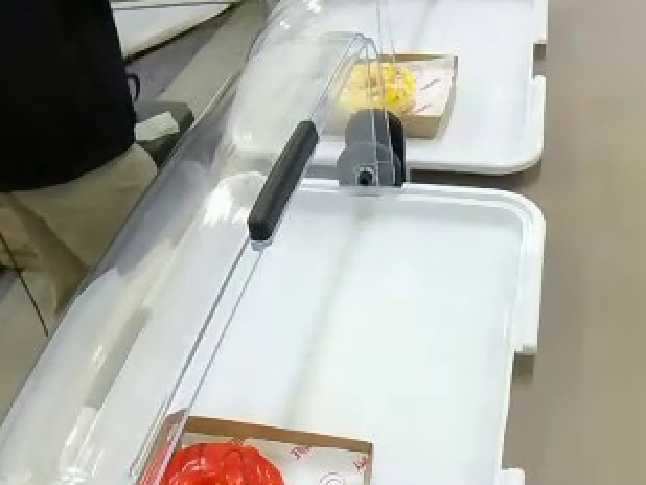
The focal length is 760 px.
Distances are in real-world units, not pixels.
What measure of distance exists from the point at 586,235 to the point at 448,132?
0.193m

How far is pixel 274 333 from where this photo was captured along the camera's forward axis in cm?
56.6

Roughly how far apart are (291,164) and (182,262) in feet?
0.258

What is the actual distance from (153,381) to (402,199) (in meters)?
0.362

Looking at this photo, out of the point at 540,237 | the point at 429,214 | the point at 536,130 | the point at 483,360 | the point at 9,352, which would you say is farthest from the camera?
the point at 9,352

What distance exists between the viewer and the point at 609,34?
0.914 metres

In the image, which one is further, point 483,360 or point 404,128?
point 404,128

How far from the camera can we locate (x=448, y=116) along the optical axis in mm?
765

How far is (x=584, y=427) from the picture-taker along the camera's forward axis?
0.476m

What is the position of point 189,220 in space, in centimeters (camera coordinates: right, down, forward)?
(-7.2, -1.2, 40.3)

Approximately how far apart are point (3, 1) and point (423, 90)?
0.524 m

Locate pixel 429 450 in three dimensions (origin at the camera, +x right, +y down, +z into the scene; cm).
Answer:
(6.7, 13.4, 47.2)

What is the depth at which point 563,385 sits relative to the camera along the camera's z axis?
0.504 metres

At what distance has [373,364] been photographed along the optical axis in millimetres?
533

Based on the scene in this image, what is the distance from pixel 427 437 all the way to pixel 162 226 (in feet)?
0.712

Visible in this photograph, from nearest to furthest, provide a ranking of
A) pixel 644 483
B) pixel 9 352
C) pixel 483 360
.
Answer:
pixel 644 483 → pixel 483 360 → pixel 9 352

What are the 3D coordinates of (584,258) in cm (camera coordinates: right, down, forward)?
(21.6, 1.1, 60.2)

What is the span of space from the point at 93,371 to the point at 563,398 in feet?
1.038

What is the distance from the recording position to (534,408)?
0.492 meters

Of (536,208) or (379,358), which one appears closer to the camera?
(379,358)

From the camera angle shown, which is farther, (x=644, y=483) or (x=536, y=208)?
(x=536, y=208)

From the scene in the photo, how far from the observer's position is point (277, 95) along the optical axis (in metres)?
0.486

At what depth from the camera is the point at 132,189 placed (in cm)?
108.4
